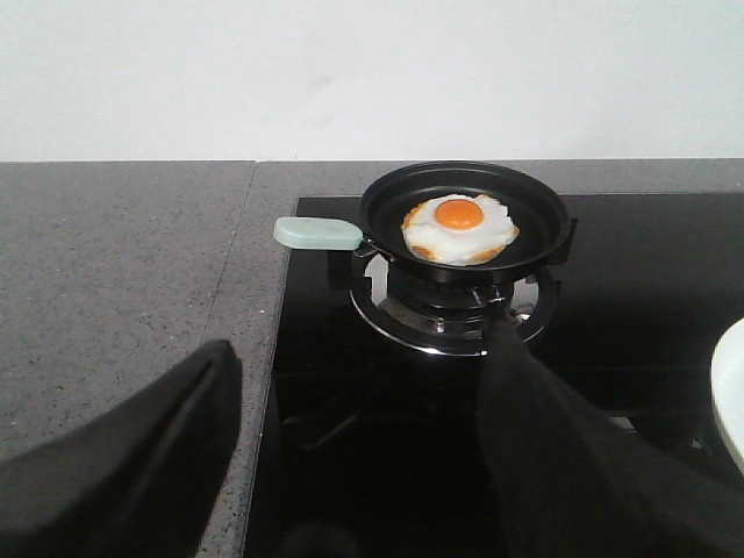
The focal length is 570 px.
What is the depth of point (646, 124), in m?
0.705
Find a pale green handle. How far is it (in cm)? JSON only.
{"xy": [306, 233], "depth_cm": 37.4}
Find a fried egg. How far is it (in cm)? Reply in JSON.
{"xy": [456, 229], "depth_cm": 45.2}
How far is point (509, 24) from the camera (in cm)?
63.1
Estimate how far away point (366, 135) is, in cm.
70.3
